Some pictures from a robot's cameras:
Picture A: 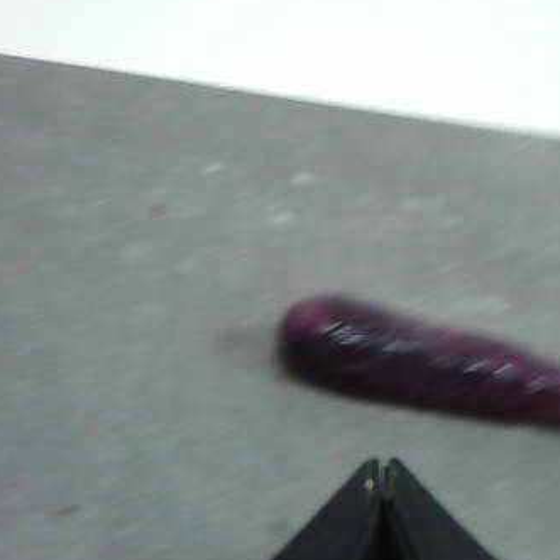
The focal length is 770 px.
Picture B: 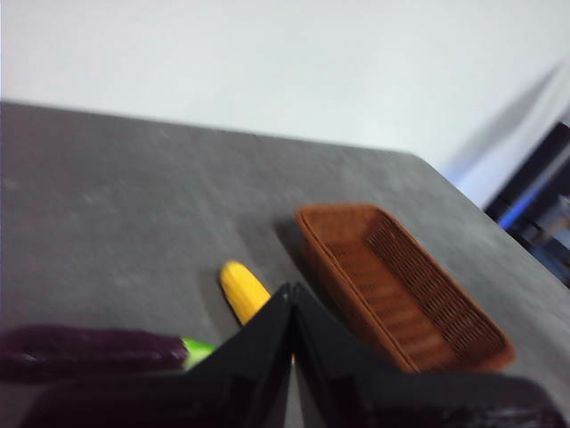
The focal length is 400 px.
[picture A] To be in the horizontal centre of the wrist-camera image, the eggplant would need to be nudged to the left.
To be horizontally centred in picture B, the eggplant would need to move right.
